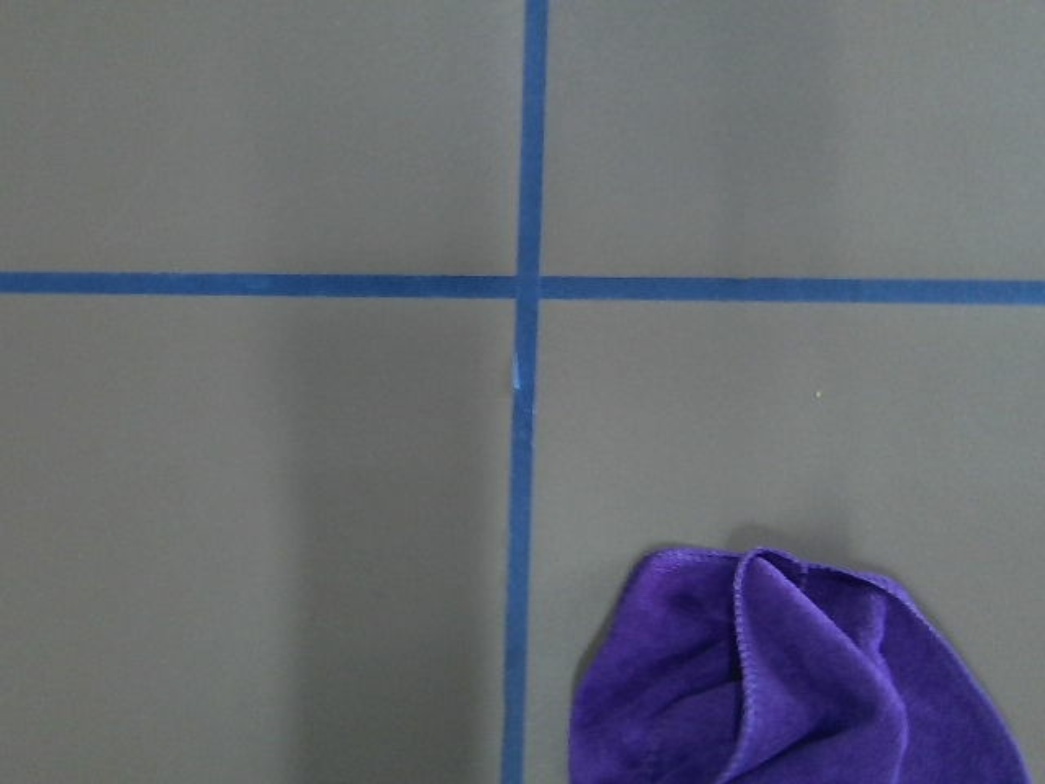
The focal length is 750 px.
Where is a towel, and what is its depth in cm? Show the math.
Location: (760, 665)
Endpoints: (590, 666), (964, 666)
Size in the image = 964 - 590 = 374 px
Actual size ~ 15.7 cm
Depth = focal length * actual size / size in the image = 750 * 15.7 / 374 = 31.5 cm
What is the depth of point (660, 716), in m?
0.319
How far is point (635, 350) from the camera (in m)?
0.326
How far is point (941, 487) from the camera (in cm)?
31.9
